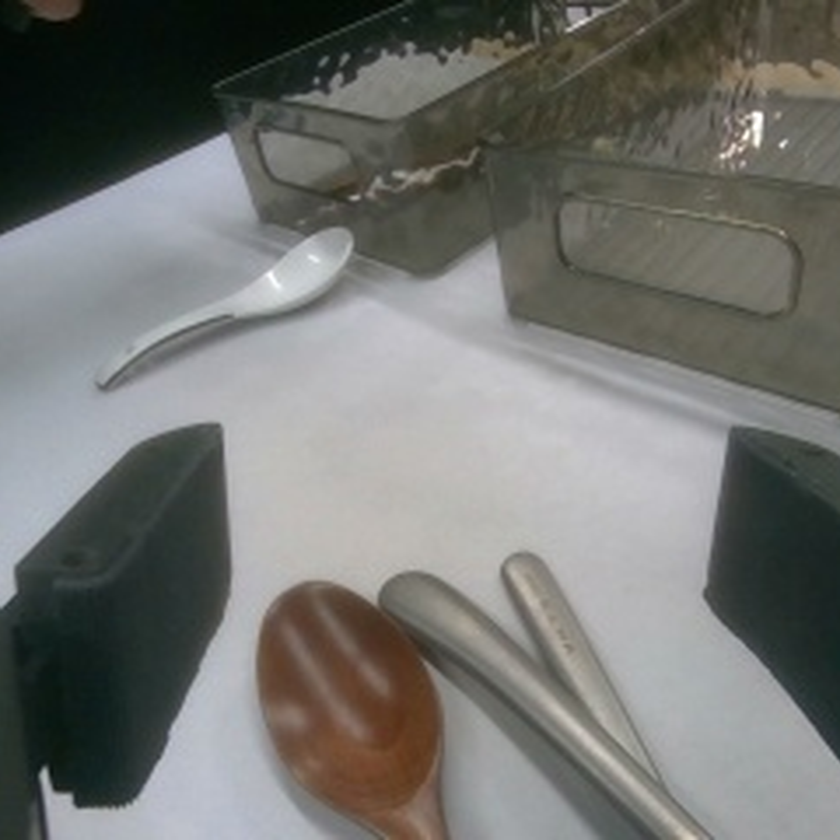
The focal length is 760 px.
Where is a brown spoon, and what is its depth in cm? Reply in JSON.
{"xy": [348, 698], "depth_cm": 18.1}
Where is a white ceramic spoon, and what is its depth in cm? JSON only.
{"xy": [302, 274], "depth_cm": 36.2}
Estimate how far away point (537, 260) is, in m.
0.291
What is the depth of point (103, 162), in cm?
113.6
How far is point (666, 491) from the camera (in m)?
0.237
